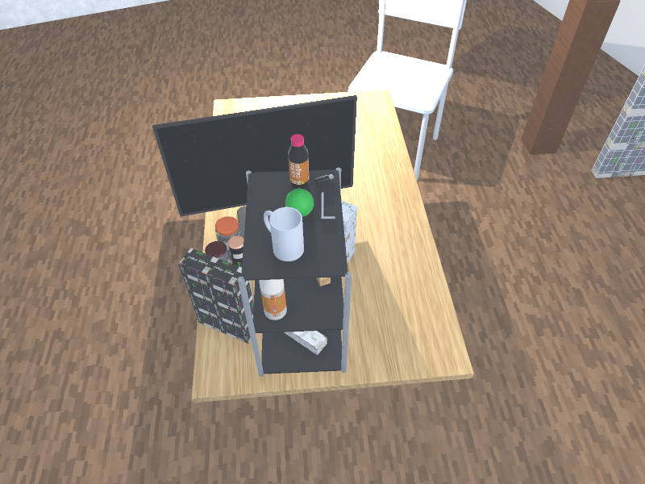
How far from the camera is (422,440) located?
1944 mm

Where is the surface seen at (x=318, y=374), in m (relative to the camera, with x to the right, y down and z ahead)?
(-0.010, 0.368, 1.468)

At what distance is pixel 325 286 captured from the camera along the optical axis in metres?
1.385

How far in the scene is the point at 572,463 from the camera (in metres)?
1.887

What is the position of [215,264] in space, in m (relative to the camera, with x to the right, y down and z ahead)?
(-0.274, 0.057, 1.358)

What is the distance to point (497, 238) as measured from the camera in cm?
257.4

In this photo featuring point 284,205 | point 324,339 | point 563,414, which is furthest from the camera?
point 563,414

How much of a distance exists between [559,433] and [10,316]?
90.53 inches

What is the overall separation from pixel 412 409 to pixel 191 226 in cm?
137.9

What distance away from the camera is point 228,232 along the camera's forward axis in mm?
1633

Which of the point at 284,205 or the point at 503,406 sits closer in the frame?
the point at 284,205

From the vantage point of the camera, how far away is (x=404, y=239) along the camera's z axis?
5.850 ft

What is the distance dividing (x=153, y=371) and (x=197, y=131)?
110.0 cm

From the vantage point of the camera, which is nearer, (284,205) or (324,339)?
(284,205)

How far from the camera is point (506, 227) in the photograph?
2618 millimetres

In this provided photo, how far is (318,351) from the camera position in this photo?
1494 mm

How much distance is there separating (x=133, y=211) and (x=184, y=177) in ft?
4.055

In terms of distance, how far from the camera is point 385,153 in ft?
6.796

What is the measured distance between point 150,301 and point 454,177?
167.6 cm

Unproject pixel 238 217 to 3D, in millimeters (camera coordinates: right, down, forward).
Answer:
(-294, -86, 1845)

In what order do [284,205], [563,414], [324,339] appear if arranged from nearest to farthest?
[284,205]
[324,339]
[563,414]

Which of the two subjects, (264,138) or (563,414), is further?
(563,414)

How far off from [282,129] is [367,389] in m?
1.087
